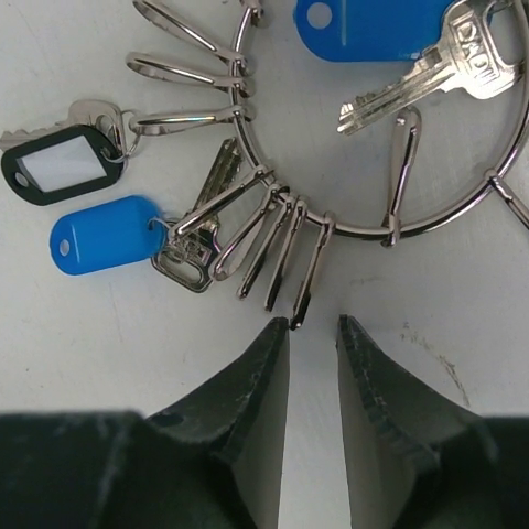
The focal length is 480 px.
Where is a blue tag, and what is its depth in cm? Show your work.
Location: (107, 236)
Endpoints: (98, 206), (115, 265)
Apparent size = √((115 - 98)² + (265 - 206)²) = 61 px
Real size ≈ 2.1 cm
Distance from the camera = focal length · real size / apparent size = 480 · 2.1 / 61 = 16.5 cm
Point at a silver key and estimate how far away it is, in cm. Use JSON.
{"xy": [461, 63], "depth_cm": 12.3}
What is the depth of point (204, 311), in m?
0.168
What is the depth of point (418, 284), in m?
0.145
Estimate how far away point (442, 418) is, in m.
0.073
